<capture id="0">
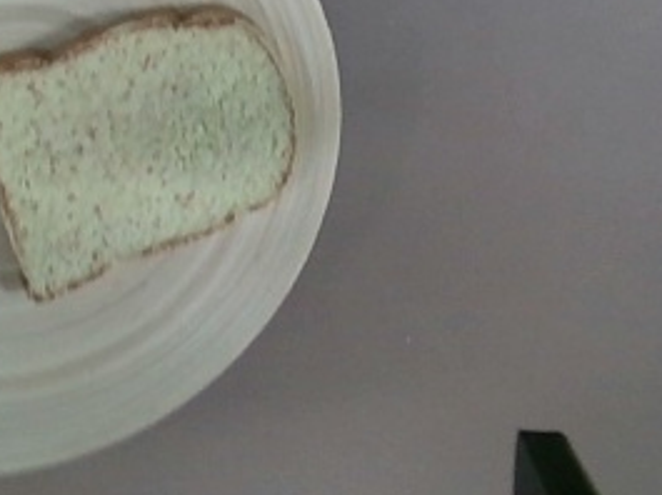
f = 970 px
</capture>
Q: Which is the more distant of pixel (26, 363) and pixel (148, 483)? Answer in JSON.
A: {"answer": "pixel (148, 483)"}
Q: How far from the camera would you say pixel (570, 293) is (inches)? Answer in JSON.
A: {"answer_in": 26.5}
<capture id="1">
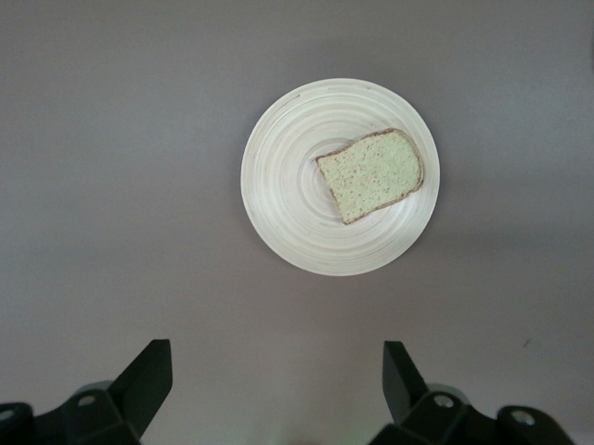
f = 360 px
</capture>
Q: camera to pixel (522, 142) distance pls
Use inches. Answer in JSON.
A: {"answer_in": 21.6}
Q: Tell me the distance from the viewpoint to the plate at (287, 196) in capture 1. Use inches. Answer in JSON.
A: {"answer_in": 22.9}
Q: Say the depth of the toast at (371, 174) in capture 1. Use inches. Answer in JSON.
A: {"answer_in": 21.6}
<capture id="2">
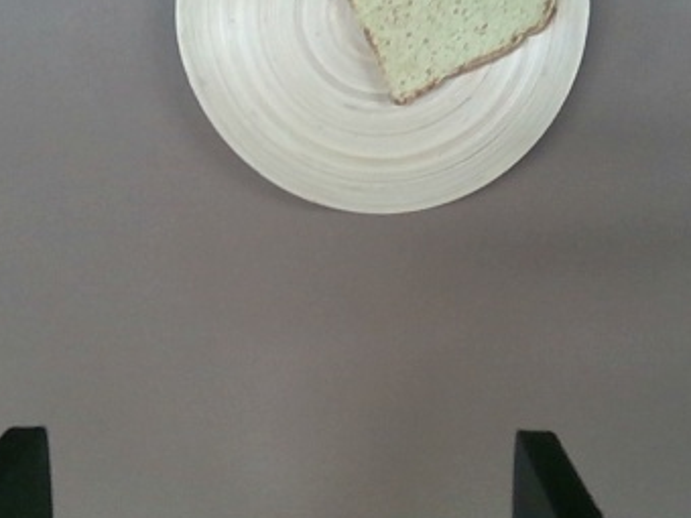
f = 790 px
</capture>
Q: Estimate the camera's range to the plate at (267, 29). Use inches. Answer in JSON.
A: {"answer_in": 23.1}
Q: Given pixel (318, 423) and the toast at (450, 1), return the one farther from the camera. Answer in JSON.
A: {"answer": "pixel (318, 423)"}
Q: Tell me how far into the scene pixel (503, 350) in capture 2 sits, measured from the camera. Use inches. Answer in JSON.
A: {"answer_in": 26.6}
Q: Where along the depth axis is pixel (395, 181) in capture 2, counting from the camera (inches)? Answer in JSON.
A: {"answer_in": 24.1}
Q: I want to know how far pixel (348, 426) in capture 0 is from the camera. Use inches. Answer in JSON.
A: {"answer_in": 24.5}
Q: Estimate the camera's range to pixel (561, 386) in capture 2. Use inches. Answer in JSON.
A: {"answer_in": 26.9}
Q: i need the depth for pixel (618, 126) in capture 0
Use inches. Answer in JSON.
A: {"answer_in": 25.0}
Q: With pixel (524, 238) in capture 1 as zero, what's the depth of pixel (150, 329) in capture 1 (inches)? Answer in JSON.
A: {"answer_in": 3.8}
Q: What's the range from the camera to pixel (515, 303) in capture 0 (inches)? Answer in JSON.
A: {"answer_in": 25.6}
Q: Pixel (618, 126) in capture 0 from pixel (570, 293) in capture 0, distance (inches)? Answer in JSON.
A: {"answer_in": 4.7}
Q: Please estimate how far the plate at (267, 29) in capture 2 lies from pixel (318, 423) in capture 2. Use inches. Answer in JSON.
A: {"answer_in": 13.3}
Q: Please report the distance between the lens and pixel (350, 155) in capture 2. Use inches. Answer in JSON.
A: {"answer_in": 24.1}
